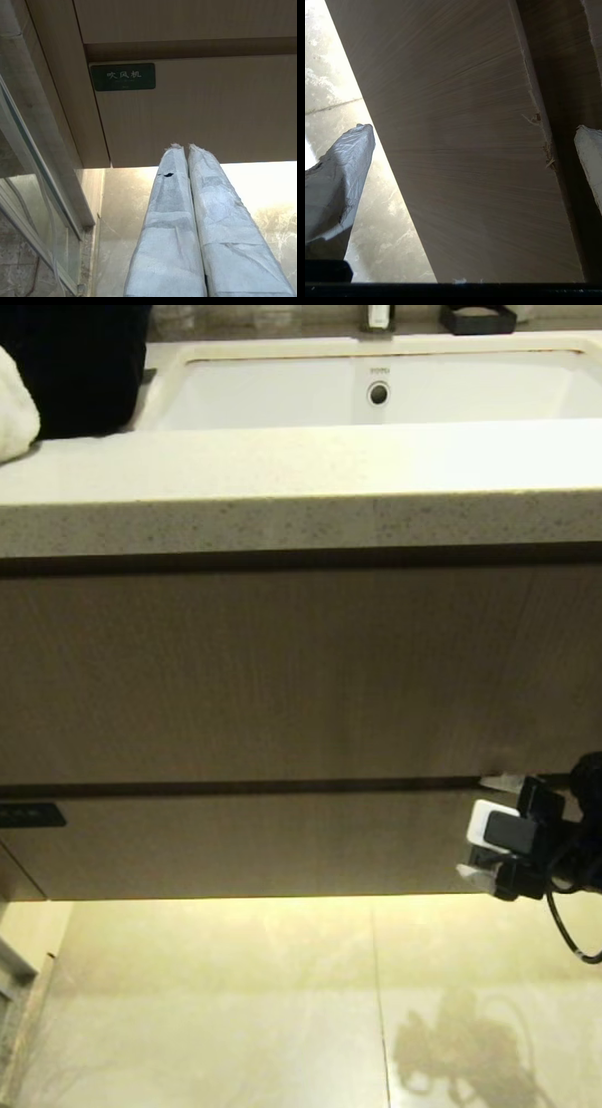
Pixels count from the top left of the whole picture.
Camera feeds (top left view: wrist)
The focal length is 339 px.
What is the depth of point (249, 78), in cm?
55.9
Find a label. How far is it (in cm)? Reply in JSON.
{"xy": [122, 76], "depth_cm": 55.0}
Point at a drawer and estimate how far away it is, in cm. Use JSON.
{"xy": [292, 107], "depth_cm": 61.5}
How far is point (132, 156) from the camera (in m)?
0.725
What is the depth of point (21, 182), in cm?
48.4
